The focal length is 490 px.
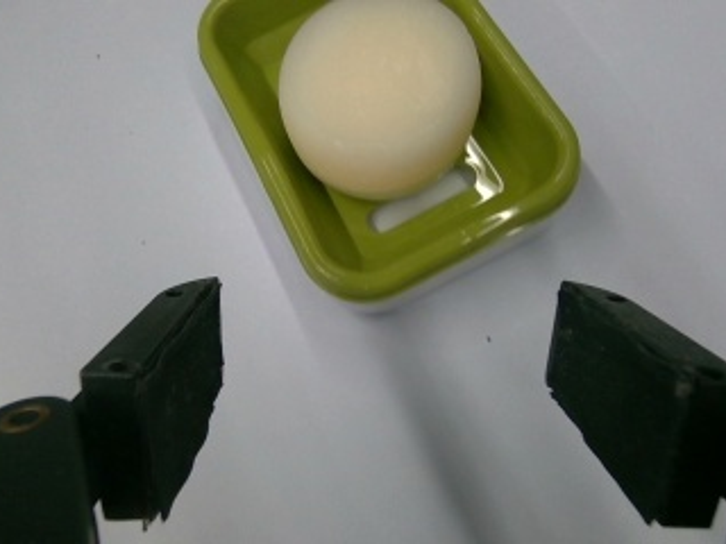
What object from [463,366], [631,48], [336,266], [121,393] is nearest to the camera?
[121,393]

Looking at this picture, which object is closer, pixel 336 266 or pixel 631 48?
pixel 336 266

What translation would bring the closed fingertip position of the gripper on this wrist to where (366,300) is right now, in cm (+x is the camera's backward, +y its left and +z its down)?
(-3.6, 0.2, 0.0)

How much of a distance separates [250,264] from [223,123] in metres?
0.063

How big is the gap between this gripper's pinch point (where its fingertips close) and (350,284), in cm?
3.5

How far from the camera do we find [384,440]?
16.7cm

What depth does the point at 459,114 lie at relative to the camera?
0.149 metres

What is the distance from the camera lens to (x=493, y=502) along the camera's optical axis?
16.0 centimetres

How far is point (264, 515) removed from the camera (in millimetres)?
165

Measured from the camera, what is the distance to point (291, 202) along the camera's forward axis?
0.153 m

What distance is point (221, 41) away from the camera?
17.7 centimetres

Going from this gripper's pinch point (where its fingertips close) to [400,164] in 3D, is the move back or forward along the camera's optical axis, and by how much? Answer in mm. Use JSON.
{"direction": "forward", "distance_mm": 38}

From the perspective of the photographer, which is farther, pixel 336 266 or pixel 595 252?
pixel 595 252

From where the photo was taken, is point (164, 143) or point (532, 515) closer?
point (532, 515)

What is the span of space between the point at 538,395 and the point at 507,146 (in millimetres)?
86

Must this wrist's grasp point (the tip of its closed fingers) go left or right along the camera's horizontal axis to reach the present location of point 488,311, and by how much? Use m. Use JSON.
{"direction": "right", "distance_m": 0.041}

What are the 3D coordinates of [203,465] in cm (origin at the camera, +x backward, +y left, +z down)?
(-17.1, 5.7, 6.9)

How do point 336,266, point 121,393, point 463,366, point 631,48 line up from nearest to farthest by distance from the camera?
1. point 121,393
2. point 336,266
3. point 463,366
4. point 631,48

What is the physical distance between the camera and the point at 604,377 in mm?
81

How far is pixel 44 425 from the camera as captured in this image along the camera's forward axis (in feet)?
0.198

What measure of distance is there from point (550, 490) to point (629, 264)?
81 millimetres

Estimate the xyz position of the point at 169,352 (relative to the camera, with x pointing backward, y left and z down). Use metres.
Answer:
(-0.070, 0.028, 0.012)

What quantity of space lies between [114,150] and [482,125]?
0.152 m

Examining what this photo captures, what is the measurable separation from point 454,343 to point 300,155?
0.083 metres

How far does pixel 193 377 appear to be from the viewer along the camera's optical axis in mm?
78

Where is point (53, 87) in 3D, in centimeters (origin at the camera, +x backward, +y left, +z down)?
(-21.7, 14.2, -8.5)

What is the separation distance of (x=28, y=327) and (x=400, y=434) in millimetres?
153
